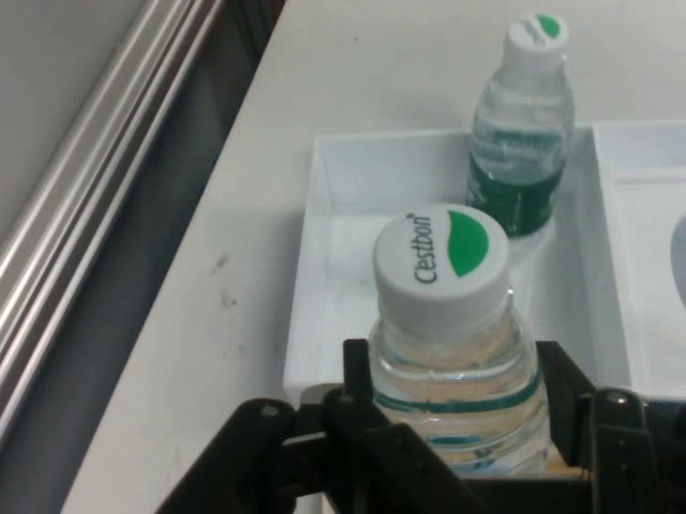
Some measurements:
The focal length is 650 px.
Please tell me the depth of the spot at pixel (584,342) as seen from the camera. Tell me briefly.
Its depth is about 44.4 cm.
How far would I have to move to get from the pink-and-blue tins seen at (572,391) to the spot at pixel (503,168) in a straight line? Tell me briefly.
I can't spot any pink-and-blue tins.
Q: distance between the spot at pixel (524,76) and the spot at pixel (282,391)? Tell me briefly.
Just about 26.2 cm.
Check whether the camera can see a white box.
yes
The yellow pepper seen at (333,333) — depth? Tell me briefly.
I can't tell, because I don't see any yellow pepper.
